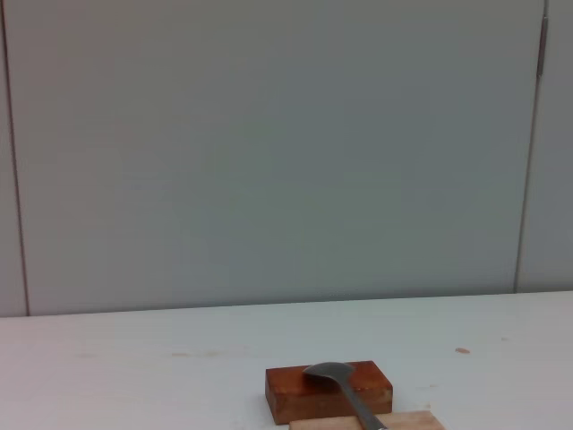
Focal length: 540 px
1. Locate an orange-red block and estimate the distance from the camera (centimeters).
(x=295, y=394), 27cm
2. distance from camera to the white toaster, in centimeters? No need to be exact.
Not visible
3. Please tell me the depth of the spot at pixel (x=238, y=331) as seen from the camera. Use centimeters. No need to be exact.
Around 39cm
